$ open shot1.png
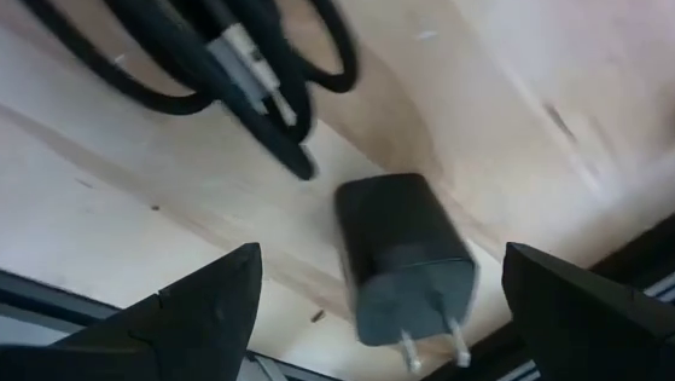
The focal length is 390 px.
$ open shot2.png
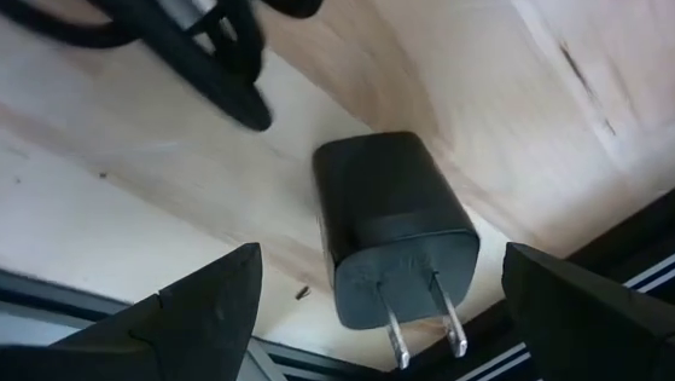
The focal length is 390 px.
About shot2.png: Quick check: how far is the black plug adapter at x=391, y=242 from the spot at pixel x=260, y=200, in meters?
0.05 m

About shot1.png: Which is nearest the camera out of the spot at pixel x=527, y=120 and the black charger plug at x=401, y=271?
The black charger plug at x=401, y=271

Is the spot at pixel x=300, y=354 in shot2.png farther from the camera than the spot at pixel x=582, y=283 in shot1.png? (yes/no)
Yes

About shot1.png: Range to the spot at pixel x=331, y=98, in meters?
0.10 m

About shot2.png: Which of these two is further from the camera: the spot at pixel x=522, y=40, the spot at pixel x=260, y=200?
The spot at pixel x=260, y=200

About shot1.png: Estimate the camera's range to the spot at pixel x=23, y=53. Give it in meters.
0.09 m

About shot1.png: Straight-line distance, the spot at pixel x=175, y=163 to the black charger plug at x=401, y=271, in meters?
0.07 m

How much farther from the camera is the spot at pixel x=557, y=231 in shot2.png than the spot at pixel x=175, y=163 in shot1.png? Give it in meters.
0.04 m

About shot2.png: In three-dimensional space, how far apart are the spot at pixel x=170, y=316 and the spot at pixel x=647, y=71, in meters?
0.13 m

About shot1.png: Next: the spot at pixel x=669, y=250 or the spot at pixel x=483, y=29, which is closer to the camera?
The spot at pixel x=483, y=29

